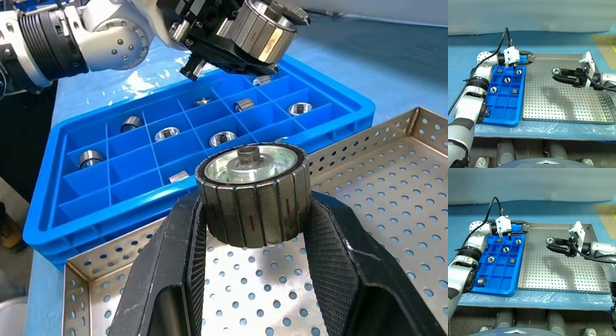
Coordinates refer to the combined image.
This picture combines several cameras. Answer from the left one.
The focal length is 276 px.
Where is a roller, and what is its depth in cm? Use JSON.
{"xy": [252, 191], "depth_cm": 7.6}
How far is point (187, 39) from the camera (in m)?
0.19
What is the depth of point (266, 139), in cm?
32.8
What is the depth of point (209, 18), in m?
0.19
